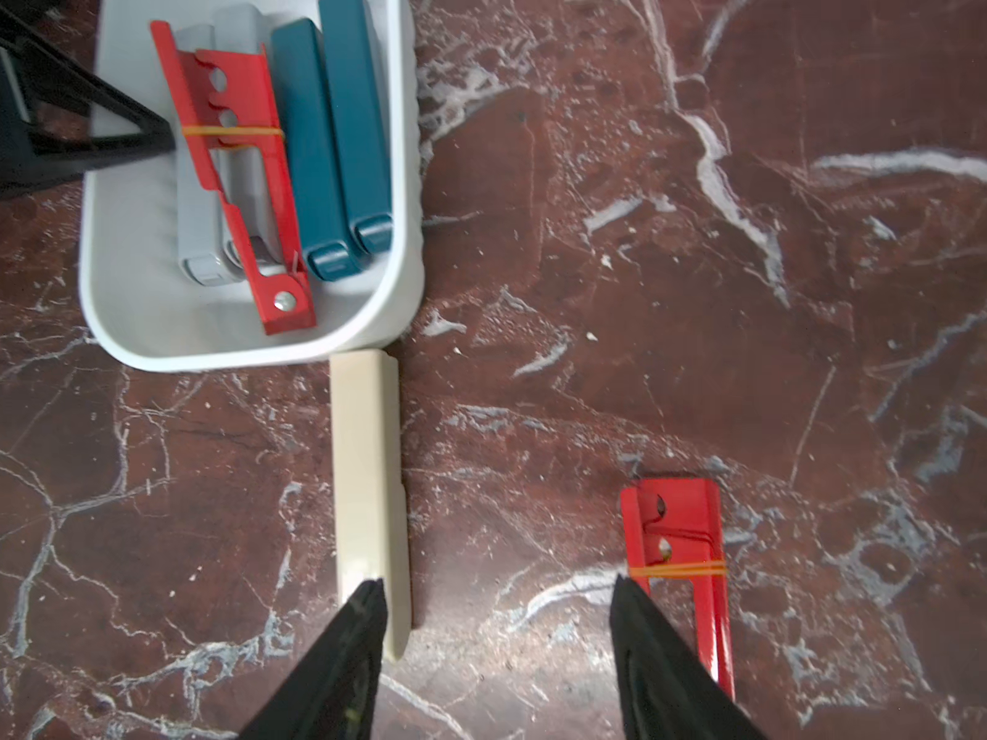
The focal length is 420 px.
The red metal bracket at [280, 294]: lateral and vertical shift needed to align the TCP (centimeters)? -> left: 11.6 cm / up: 2.0 cm
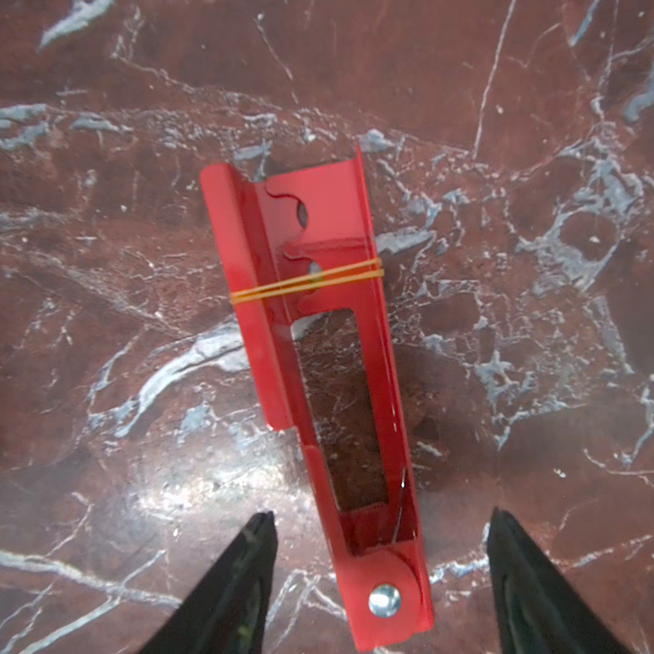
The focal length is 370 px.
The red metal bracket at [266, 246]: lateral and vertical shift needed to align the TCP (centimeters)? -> left: 3.8 cm / up: 5.5 cm
